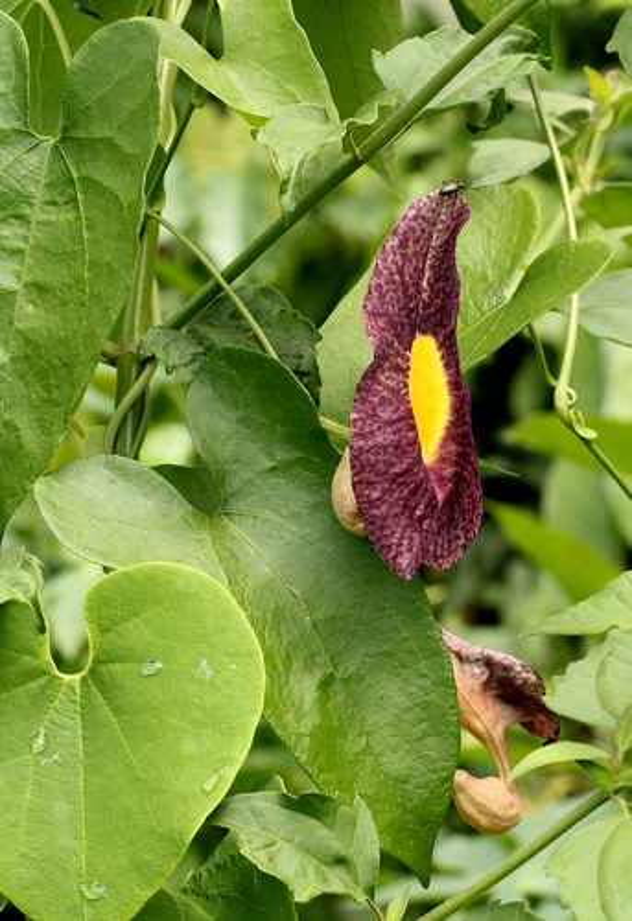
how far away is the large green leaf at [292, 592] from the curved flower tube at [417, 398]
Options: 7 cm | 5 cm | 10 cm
5 cm

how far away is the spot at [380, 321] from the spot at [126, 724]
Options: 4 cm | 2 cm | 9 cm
9 cm

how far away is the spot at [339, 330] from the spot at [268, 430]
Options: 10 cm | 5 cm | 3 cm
5 cm

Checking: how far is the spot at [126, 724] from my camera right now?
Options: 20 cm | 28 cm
28 cm

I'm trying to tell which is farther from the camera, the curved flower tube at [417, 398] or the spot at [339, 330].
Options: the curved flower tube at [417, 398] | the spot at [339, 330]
the spot at [339, 330]

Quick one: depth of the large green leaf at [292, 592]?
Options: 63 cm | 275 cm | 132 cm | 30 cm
30 cm

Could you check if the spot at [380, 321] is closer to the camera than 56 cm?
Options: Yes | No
Yes

